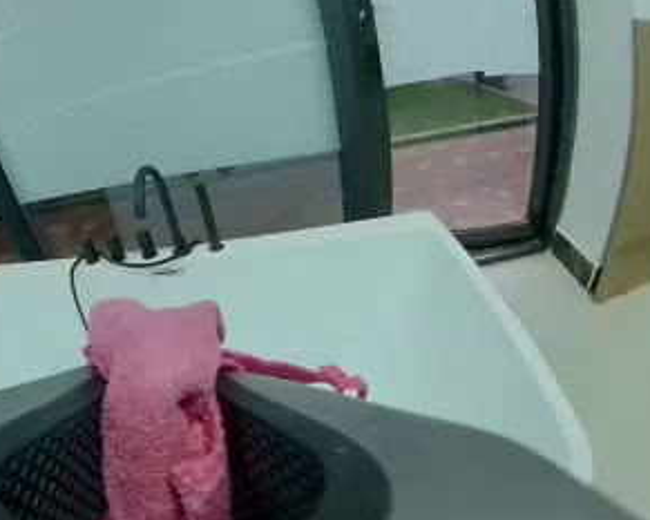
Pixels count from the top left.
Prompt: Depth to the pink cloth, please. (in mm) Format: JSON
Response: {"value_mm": 79}

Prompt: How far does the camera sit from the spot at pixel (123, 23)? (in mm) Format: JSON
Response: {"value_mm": 841}

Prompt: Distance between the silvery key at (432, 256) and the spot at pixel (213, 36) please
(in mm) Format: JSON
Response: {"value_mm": null}

